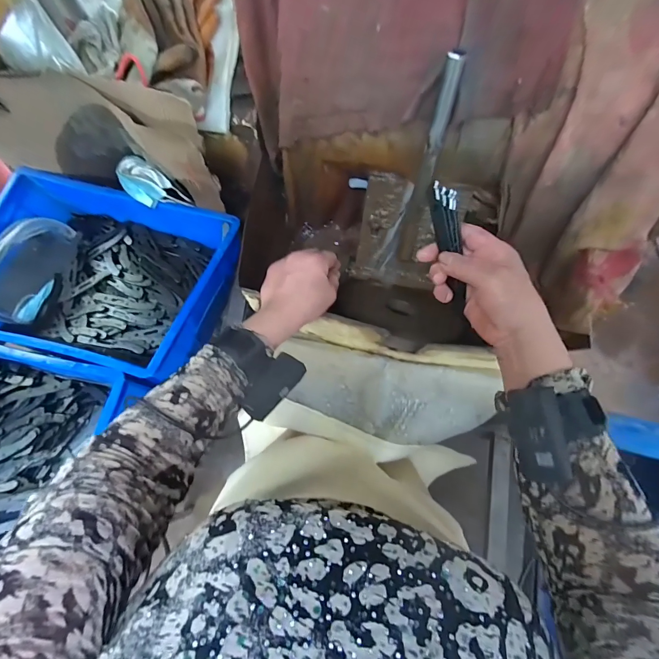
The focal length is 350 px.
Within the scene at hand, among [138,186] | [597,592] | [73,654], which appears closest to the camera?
[73,654]

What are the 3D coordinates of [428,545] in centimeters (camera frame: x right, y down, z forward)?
(6.1, 13.4, 21.9)

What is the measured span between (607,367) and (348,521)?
152.9 cm

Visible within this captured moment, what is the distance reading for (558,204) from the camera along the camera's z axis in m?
0.48

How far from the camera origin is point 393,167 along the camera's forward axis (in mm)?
492

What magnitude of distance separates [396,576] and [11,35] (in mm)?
753

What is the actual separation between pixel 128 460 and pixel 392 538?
0.20 meters

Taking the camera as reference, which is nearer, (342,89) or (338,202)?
(342,89)

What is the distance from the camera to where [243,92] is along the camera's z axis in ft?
1.65

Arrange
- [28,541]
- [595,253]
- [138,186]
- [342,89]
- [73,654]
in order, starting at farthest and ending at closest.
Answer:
[138,186], [595,253], [342,89], [28,541], [73,654]

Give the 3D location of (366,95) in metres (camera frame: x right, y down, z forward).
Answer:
(0.044, -0.276, 0.413)

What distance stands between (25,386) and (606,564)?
0.80m

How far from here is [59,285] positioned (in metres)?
0.65

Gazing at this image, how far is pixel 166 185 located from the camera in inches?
23.98

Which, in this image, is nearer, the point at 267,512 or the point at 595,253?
the point at 267,512

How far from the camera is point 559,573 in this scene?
0.917 feet

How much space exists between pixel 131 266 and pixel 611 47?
75.2 cm

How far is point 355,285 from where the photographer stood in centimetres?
59.6

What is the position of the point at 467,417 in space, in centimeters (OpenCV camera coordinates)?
(22.8, 14.5, 58.2)

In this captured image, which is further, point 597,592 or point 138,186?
point 138,186

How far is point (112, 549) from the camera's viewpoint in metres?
0.21

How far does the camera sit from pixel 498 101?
0.40 m

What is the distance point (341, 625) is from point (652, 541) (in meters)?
0.23
